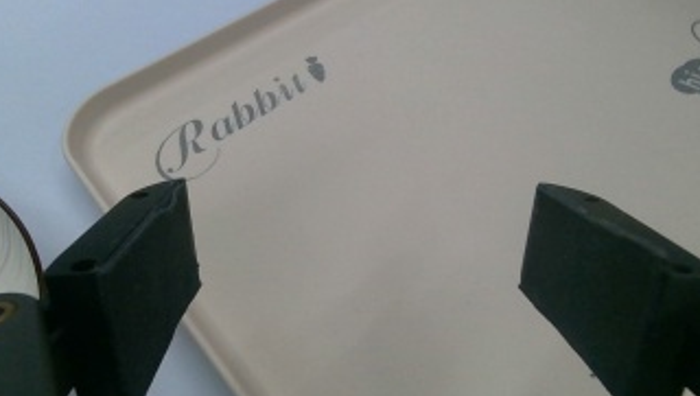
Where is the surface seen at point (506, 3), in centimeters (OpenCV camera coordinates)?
(9.0, -11.2, 28.3)

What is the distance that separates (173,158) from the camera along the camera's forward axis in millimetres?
212

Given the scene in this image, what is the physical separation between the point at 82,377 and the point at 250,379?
3.56 inches

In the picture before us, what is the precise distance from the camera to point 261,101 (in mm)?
234

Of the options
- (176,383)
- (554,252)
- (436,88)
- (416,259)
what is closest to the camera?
(554,252)

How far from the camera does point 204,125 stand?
0.22 metres

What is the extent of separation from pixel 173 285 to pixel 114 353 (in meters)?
0.02

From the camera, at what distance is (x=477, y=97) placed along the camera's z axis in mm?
238

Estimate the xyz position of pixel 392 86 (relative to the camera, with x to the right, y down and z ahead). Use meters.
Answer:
(0.021, -0.056, 0.242)

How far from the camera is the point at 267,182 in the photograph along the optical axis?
20.5 centimetres

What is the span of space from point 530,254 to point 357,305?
82 millimetres

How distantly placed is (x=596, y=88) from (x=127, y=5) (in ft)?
0.88

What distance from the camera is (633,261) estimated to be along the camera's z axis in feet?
0.26

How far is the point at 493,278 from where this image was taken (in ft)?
0.60

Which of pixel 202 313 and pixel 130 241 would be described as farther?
pixel 202 313

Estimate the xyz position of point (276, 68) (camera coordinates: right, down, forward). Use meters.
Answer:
(-0.038, -0.067, 0.248)

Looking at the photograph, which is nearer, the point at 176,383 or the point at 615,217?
the point at 615,217

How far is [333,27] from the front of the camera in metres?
0.27

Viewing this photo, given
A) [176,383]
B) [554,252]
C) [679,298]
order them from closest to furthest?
1. [679,298]
2. [554,252]
3. [176,383]

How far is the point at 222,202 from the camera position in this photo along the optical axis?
0.652 ft

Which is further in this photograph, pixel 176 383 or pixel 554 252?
pixel 176 383

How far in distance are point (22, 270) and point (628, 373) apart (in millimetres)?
170

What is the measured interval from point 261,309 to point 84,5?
234mm
